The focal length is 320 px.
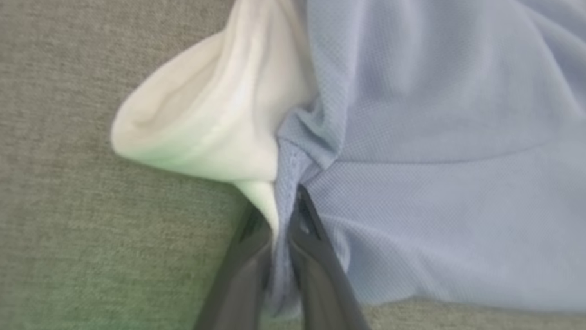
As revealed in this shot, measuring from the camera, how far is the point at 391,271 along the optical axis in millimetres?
98

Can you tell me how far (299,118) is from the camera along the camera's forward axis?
92 millimetres

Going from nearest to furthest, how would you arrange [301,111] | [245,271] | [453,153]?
[245,271] → [301,111] → [453,153]

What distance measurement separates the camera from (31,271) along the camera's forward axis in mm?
74

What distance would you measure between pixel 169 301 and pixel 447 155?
10.2 cm

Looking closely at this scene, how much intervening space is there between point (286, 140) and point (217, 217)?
3.0 cm

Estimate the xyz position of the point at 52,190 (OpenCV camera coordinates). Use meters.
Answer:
(-0.065, 0.007, 0.079)

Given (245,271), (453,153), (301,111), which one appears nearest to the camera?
(245,271)

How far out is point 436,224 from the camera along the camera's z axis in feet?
0.36

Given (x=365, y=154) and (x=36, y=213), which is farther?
(x=365, y=154)

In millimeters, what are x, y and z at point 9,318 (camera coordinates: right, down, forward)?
(-71, 38, 70)

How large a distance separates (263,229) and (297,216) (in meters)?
0.01

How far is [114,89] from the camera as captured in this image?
0.09 m

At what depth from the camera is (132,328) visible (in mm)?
78

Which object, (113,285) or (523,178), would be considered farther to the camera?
(523,178)

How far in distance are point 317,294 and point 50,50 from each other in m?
0.10

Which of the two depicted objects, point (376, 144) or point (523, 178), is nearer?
point (376, 144)

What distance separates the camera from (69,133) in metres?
0.08

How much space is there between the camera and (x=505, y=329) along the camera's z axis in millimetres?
110

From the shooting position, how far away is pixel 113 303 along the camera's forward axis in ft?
0.25

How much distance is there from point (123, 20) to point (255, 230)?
0.08 m

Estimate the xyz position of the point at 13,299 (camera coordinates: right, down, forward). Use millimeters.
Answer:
(-70, 34, 71)
